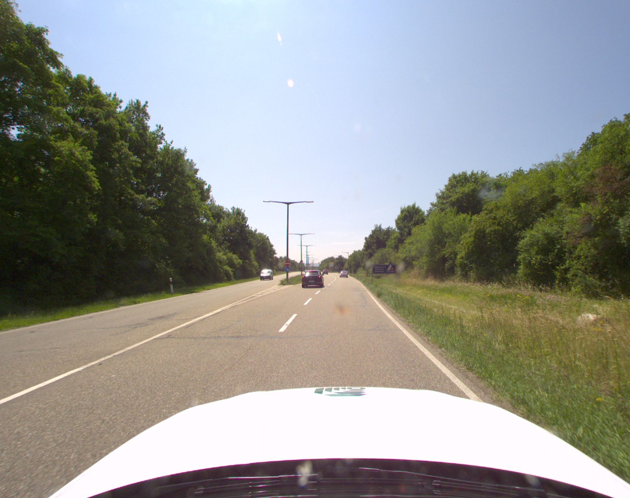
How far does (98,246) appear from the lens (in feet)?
67.8

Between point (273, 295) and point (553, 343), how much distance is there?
52.5 feet

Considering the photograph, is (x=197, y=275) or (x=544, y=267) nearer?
(x=544, y=267)

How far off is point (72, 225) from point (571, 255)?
1073 inches

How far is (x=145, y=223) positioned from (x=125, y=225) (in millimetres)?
1403

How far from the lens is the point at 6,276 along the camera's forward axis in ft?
53.5

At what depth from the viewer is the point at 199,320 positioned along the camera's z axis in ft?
33.1

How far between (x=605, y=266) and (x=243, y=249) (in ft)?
186

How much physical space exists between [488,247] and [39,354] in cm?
2744

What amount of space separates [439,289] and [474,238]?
8.91 meters

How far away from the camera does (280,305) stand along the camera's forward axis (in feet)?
44.4

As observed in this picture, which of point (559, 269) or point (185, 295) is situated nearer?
point (559, 269)

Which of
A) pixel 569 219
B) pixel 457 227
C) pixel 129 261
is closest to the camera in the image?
pixel 569 219

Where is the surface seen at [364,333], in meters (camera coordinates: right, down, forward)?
(1.18, 1.99, 7.23)

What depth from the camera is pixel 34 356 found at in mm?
6260

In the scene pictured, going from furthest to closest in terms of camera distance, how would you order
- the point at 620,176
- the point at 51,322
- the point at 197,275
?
the point at 197,275 → the point at 620,176 → the point at 51,322

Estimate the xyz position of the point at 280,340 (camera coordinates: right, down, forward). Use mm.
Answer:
(-741, 1975, 6757)

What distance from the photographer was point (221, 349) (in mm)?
6172

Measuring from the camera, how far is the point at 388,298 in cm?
1467

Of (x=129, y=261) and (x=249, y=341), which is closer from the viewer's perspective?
(x=249, y=341)

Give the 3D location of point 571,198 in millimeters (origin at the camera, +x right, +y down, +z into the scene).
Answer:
(16199, -3112, 18906)

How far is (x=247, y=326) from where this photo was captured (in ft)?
28.0

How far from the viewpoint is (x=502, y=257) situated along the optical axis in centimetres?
2330
